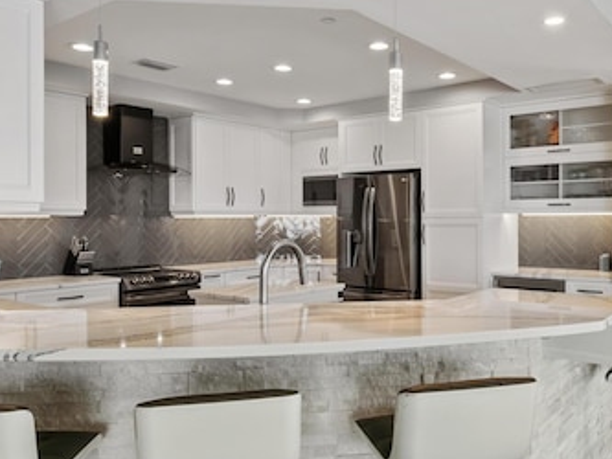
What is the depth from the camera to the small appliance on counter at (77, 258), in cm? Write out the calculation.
Opposite edges: (79, 236), (79, 275)
True size across the view ≈ 31.8 cm
Apparent size = 275 − 236 = 39 px
Focal length ≈ 580 px
Depth = focal length × true size / apparent size = 580 × 31.8 / 39 = 472.9 cm
